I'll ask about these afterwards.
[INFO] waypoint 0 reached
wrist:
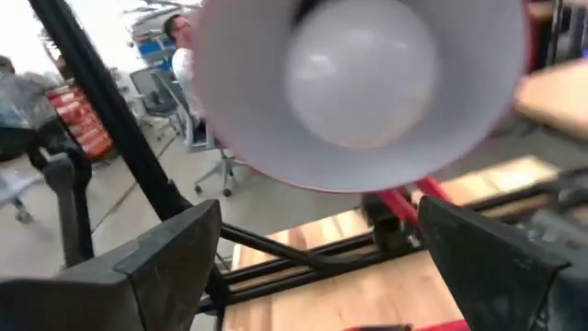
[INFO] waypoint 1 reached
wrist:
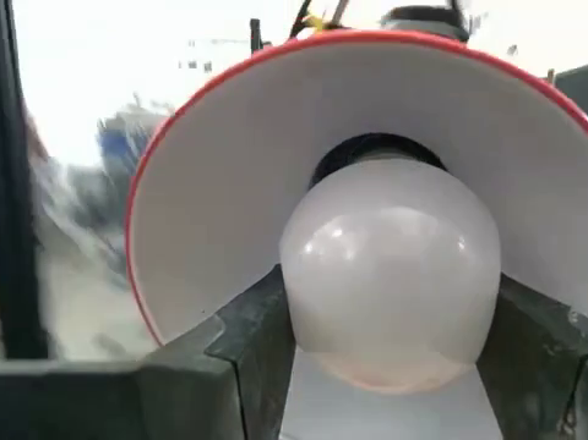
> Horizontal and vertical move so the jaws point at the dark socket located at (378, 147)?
That's 0.0 inches to the left and 1.4 inches up.
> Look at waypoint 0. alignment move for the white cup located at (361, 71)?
About 0.9 inches to the right and 1.9 inches up.
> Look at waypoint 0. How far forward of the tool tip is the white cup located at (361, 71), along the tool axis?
It's 2.1 inches.
